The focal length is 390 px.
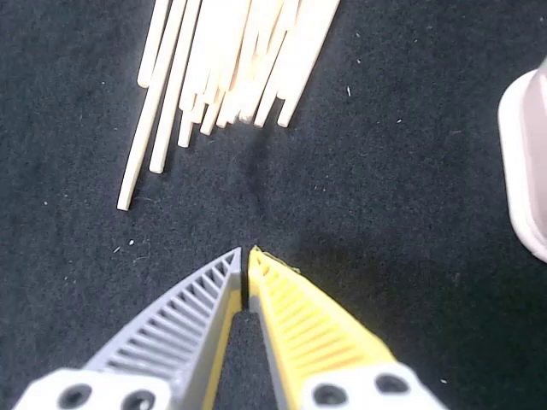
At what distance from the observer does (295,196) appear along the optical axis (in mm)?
155

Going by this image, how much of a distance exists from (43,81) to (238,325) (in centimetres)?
15.6

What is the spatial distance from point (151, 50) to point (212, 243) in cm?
9.5

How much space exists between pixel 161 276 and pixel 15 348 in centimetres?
7.2

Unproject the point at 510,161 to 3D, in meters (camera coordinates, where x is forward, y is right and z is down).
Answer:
(0.137, 0.086, -0.014)

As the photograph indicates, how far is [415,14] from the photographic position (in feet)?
0.529

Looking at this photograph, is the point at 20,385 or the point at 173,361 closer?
the point at 173,361

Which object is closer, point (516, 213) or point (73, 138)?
point (516, 213)

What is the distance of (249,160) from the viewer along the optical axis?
6.39 inches

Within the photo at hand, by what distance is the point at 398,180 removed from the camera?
0.484ft

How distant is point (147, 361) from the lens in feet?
0.279

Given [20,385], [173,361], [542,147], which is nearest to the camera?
[173,361]

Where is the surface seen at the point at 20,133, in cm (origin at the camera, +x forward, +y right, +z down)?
(19.2, -12.0, -3.3)

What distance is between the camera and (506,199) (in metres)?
0.138

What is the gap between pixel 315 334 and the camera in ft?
0.312

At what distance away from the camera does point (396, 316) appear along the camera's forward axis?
5.42 inches

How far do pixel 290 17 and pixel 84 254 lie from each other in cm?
13.5

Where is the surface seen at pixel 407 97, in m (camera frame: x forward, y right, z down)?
(0.154, 0.056, -0.040)

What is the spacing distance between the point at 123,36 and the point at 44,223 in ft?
0.320

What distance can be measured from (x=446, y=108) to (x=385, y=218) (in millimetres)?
49

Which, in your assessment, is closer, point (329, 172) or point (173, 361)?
point (173, 361)

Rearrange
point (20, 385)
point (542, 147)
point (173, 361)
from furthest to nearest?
point (20, 385)
point (542, 147)
point (173, 361)

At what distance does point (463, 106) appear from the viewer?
149 millimetres
